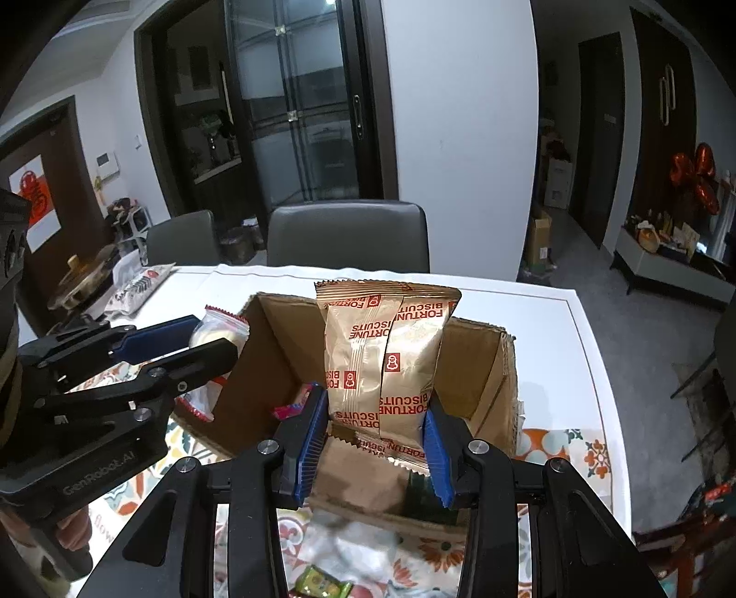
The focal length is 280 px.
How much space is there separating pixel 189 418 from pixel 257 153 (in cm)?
152.5

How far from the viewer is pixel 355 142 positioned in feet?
3.699

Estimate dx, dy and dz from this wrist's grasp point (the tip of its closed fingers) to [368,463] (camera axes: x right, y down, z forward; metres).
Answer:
(-0.005, 0.113, 0.134)

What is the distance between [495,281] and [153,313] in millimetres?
763

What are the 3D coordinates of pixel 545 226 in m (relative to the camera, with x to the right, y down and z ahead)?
(0.801, -0.420, 1.088)

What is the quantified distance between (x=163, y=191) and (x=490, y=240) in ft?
6.658

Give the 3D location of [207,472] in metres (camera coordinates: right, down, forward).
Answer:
(-0.049, 0.046, 0.065)

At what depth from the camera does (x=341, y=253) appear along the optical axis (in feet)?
1.944

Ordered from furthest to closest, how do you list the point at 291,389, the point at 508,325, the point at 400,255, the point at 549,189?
the point at 549,189 > the point at 400,255 > the point at 508,325 > the point at 291,389

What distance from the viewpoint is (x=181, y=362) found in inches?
4.20

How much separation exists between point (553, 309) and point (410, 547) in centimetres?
42.5

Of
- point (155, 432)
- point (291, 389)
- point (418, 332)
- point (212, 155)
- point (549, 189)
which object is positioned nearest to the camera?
point (155, 432)

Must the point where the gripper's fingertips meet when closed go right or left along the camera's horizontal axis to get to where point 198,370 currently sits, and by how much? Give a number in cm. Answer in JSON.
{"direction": "left", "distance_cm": 8.0}

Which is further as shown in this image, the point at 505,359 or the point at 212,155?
the point at 212,155

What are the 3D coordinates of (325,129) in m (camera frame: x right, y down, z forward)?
(-0.221, -0.887, 1.123)

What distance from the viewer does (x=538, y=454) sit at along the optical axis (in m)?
0.252

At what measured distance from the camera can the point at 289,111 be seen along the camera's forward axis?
107.8 centimetres

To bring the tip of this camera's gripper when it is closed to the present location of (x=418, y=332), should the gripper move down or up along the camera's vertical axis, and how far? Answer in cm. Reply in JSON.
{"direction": "up", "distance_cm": 3.1}

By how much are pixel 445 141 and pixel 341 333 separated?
3.778ft

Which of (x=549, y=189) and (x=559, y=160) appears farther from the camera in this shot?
(x=549, y=189)

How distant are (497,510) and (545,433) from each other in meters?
0.293

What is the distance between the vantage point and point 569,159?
2.272 meters

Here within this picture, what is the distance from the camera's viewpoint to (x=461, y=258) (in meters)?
1.318

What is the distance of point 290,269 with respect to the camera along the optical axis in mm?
584

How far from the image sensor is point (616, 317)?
51.95 inches

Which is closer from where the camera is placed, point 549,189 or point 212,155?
point 212,155

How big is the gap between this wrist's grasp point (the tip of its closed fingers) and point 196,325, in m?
0.113
